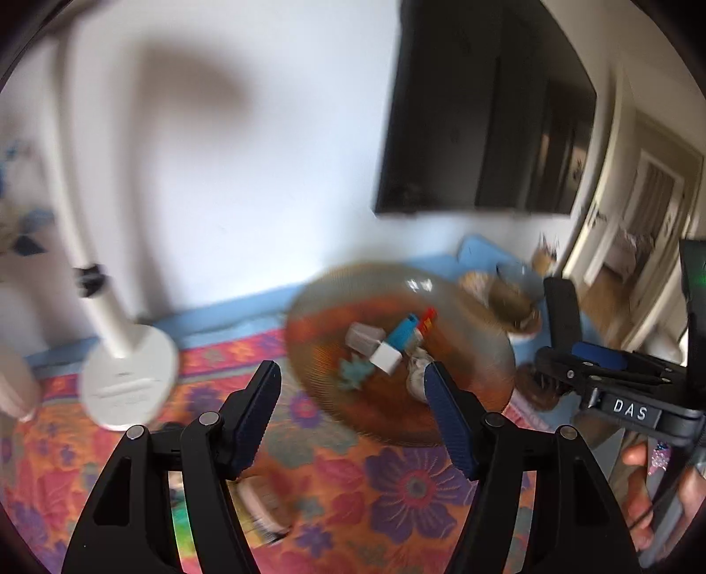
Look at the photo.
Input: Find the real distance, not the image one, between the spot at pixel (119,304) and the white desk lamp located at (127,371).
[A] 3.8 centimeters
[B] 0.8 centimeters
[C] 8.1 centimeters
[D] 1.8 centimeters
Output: [C] 8.1 centimeters
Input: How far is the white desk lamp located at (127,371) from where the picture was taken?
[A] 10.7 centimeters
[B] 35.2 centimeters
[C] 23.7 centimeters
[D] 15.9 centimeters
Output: [C] 23.7 centimeters
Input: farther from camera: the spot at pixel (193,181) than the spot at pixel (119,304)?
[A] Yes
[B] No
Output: [A] Yes
